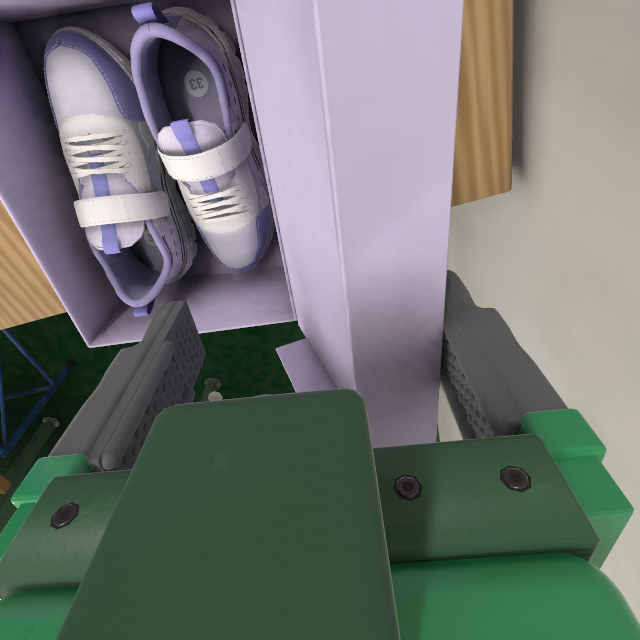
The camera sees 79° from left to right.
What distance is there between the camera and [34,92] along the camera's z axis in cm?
32.3

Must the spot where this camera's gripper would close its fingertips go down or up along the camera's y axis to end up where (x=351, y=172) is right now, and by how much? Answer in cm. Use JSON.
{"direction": "up", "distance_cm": 3.0}

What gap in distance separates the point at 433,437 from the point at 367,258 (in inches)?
3.37

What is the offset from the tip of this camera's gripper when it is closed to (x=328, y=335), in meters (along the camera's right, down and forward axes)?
(0.010, 0.012, 0.094)

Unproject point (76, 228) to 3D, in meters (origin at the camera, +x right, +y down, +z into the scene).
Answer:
(-0.225, -0.084, 0.355)

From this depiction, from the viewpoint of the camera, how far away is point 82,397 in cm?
164.3

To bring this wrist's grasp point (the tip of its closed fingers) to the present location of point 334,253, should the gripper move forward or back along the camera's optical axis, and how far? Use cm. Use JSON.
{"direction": "forward", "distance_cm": 3.1}

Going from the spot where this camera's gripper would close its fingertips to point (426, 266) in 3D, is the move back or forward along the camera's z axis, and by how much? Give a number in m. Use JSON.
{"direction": "back", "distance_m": 0.053}

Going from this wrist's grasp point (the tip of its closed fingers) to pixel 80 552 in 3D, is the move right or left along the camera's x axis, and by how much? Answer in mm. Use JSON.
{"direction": "left", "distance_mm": 35}

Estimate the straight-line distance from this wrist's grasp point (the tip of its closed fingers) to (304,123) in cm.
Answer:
8.8

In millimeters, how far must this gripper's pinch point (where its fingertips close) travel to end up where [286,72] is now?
113

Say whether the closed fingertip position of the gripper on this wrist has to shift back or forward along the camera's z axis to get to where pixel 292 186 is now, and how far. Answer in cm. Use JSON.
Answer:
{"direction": "forward", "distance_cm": 6.7}

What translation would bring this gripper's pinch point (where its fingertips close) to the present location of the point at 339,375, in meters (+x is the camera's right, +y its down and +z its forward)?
(0.017, 0.039, 0.099)

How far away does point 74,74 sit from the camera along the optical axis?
28.7 centimetres

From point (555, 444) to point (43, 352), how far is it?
1821 mm

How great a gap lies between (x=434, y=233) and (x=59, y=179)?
0.368 metres

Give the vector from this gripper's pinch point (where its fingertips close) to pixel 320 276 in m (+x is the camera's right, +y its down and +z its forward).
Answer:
(0.005, -0.024, 0.069)

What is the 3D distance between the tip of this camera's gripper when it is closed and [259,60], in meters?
0.152

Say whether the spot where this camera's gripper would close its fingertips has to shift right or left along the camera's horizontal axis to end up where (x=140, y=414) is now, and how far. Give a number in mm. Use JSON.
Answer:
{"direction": "left", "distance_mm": 45}

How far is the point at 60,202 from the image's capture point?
337 millimetres
